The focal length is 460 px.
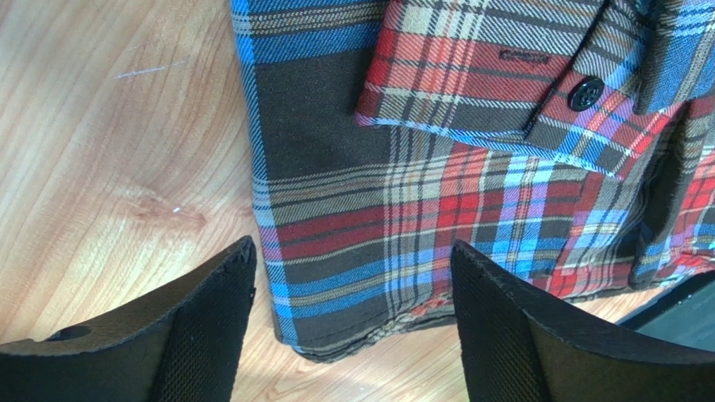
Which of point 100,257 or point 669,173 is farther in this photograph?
point 669,173

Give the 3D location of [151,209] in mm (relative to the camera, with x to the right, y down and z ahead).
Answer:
(-73, 3, 162)

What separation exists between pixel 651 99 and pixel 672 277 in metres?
0.171

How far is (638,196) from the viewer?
0.213 meters

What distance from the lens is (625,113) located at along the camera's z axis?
0.533 feet

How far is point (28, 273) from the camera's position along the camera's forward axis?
0.552ft

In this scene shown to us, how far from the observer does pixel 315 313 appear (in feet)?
0.674

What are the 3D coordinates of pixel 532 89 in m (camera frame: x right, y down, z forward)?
(0.057, -0.036, 0.148)

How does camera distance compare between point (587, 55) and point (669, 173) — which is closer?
point (587, 55)

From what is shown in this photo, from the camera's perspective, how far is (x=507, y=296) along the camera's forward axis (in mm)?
96

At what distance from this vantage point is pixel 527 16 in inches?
5.17

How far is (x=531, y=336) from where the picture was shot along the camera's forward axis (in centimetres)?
8.0

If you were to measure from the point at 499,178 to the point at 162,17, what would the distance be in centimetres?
13.7

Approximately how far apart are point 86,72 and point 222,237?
76 millimetres

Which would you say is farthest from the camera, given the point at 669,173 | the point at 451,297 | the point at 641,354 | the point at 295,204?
the point at 451,297

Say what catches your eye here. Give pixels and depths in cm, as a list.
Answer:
- buttoned cuff (533, 60): 14.1 cm

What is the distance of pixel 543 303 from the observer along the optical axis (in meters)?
0.093

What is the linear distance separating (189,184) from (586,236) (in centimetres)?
18.7
